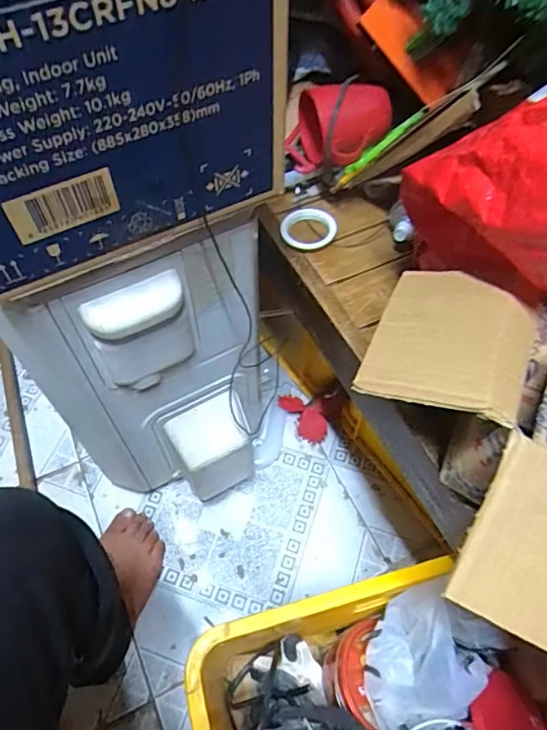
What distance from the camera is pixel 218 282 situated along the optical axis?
0.562 m

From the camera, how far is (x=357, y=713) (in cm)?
59.1

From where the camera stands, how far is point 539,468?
372 mm

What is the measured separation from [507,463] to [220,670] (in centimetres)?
54.6

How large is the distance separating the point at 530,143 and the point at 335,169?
0.354 m

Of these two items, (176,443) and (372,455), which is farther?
(372,455)

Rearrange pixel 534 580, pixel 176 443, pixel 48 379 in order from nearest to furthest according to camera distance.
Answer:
1. pixel 534 580
2. pixel 48 379
3. pixel 176 443

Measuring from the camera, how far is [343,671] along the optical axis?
0.630 metres

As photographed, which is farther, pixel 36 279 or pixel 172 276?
pixel 172 276

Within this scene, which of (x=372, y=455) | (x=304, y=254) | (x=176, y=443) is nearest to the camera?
(x=304, y=254)

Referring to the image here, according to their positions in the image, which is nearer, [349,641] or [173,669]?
[349,641]

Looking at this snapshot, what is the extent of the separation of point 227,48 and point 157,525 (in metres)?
0.731

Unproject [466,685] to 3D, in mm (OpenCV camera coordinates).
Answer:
(202, 336, 551)

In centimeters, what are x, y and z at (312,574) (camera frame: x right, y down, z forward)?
(6.2, 33.7, 84.7)

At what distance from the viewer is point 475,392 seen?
388mm

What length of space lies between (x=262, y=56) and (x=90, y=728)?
0.854m

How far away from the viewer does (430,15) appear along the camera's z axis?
1.627ft

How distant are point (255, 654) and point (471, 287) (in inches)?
22.64

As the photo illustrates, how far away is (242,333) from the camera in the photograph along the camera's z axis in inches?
26.06

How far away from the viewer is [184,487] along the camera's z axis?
91.4 cm

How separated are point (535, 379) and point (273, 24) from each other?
1.124 ft

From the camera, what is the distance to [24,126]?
1.085 feet

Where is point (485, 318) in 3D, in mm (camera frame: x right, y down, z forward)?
(171, -37, 425)
